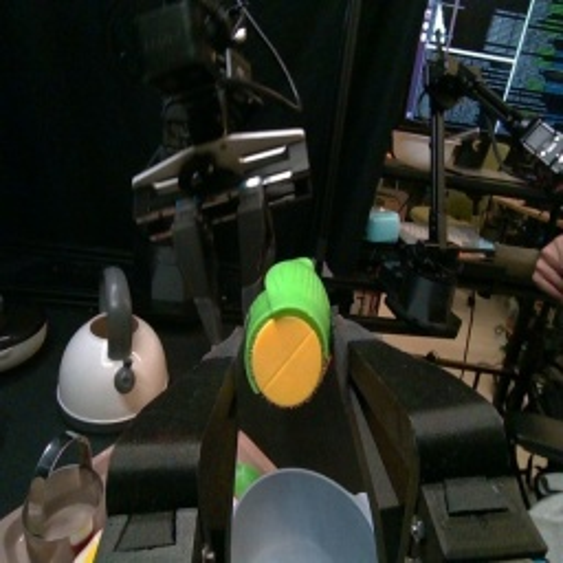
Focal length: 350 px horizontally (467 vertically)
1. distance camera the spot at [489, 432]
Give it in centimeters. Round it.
7 cm
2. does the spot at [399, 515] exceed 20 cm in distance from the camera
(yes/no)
no
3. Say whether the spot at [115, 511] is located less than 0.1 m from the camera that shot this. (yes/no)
yes
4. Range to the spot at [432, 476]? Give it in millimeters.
72 mm
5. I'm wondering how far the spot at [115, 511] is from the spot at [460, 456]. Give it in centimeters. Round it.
7 cm
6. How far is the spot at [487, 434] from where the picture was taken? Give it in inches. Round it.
3 in
